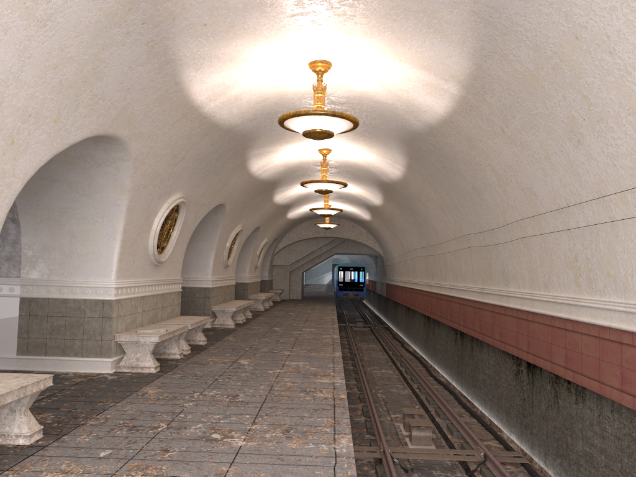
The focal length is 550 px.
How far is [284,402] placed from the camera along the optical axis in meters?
5.95

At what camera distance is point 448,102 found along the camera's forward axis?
682cm

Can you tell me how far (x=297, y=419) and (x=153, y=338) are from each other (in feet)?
9.80

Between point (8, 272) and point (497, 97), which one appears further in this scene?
point (8, 272)

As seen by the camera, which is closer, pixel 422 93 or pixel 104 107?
pixel 104 107

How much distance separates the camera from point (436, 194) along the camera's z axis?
10.8 meters

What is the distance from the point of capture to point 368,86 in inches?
294

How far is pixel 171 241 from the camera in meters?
9.54

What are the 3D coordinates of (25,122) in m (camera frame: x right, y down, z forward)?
(-2.41, -0.96, 4.54)

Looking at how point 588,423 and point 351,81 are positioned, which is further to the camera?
point 351,81

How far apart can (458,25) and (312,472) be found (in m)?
4.03

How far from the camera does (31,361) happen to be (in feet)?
24.3

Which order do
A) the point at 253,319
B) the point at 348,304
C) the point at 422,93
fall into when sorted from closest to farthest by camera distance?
the point at 422,93, the point at 253,319, the point at 348,304

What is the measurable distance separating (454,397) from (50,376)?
8.39 metres

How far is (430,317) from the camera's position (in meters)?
15.3

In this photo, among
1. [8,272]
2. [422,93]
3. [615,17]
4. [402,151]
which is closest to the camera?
[615,17]

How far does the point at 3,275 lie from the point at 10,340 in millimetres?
879

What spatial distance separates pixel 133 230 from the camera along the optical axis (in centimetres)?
781

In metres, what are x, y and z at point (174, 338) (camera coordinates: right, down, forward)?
(-2.27, 1.59, 8.72)

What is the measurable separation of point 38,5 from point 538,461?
742 centimetres

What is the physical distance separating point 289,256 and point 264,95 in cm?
1935

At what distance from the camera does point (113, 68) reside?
5.06 m

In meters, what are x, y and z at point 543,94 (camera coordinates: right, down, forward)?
(2.08, -1.33, 5.08)
